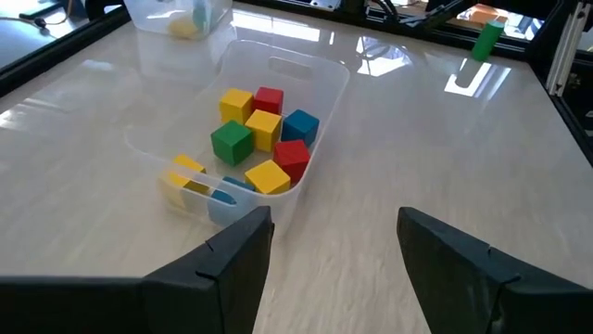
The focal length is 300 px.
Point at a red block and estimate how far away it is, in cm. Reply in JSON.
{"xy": [291, 153], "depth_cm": 28.4}
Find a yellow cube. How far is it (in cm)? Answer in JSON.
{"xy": [264, 121], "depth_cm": 31.1}
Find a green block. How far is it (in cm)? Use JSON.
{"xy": [232, 138], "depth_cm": 29.0}
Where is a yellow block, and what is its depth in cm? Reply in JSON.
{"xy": [233, 106], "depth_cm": 32.5}
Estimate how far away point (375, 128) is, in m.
0.381
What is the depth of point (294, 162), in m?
0.277
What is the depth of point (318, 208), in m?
0.289
